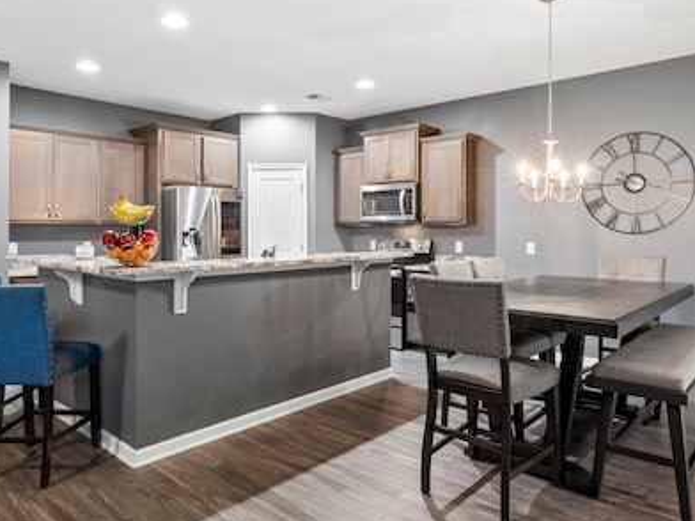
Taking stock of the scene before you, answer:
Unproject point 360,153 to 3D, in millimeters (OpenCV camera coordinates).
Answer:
(155, -1300, 6172)

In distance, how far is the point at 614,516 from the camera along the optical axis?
7.73 ft

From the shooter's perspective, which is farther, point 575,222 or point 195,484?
point 575,222

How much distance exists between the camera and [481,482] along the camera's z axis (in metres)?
2.63

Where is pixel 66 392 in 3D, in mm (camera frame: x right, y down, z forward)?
(-1818, 845, 3364)

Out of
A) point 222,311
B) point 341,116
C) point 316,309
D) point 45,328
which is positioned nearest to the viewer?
point 45,328

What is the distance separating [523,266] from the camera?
520 centimetres

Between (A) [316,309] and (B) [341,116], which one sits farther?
(B) [341,116]

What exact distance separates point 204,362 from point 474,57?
311cm

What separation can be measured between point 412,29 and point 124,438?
10.2ft

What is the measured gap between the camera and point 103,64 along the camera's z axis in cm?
420

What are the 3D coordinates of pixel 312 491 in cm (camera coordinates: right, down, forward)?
(-17, 109, 254)

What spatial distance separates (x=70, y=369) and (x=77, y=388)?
706 millimetres

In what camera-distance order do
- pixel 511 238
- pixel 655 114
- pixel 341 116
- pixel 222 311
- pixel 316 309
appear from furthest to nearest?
pixel 341 116 → pixel 511 238 → pixel 655 114 → pixel 316 309 → pixel 222 311

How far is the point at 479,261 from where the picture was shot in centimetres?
361

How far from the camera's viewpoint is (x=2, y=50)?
12.5 feet

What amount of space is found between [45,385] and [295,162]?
417cm

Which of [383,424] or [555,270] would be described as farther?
[555,270]

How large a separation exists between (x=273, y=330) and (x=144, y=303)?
0.94m

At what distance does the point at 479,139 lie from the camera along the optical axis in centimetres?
542

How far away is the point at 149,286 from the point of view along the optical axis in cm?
273

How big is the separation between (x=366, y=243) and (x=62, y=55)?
3.86 meters

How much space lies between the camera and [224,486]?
101 inches
